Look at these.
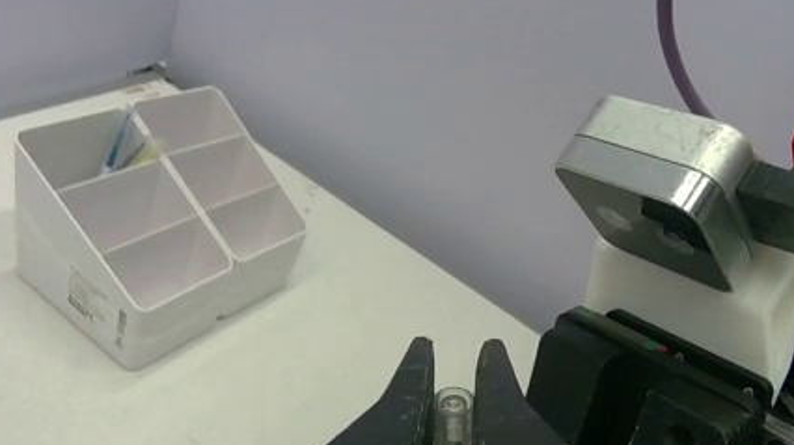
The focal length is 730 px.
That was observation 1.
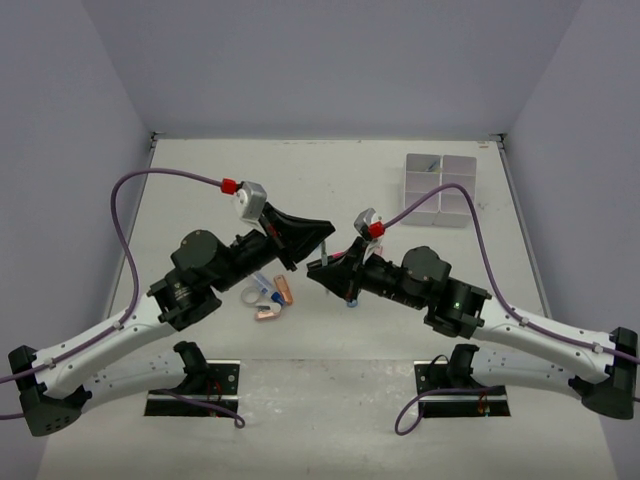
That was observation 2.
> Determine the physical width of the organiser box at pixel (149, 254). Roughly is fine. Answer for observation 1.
0.22 m
